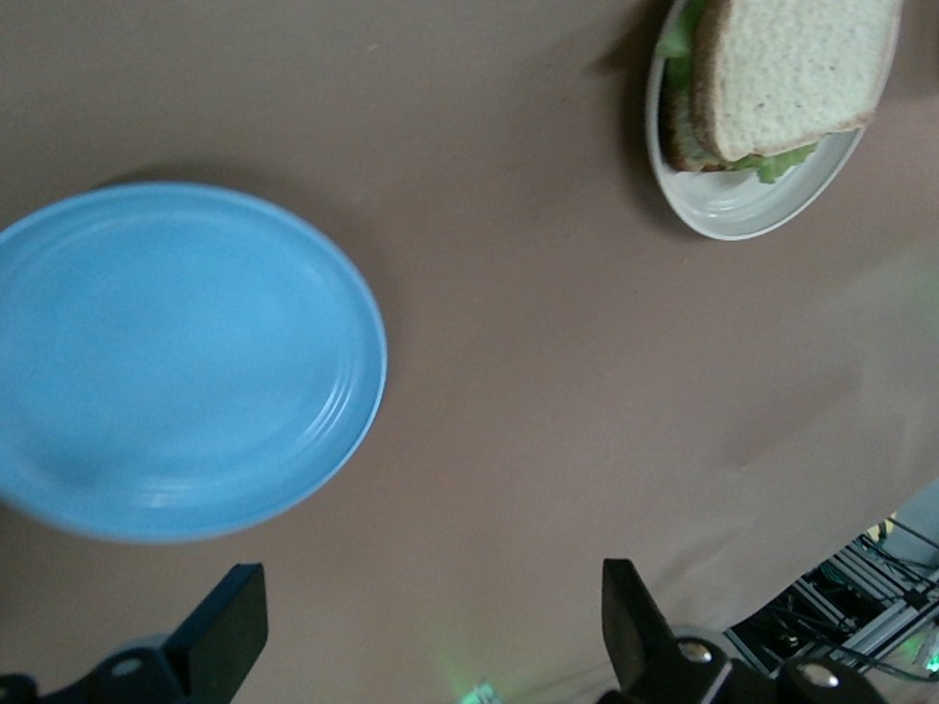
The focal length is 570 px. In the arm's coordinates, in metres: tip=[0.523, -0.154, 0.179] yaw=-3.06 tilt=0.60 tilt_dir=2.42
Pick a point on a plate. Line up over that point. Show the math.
Plate: at (194, 351)
Spot straight below the gripper: (309, 326)
Offset right in the picture ≈ -0.058 m
Offset up in the picture ≈ -0.002 m
Picture right, in the arm's axes = (cos(yaw), sin(yaw)) = (cos(-3.06), sin(-3.06)) = (-0.997, -0.082)
Picture up, in the arm's axes = (-sin(yaw), cos(yaw)) = (0.082, -0.997)
Move = offset right × picture right + offset up × picture up = -0.058 × (-0.997, -0.082) + (-0.002) × (0.082, -0.997) = (0.058, 0.007) m
Goal = tip + move = (0.523, -0.154) + (0.058, 0.007) = (0.581, -0.147) m
Length of the move = √(0.058² + 0.007²) = 0.058 m
Already lined up (within 0.02 m)? 0.058 ≥ 0.02, so no
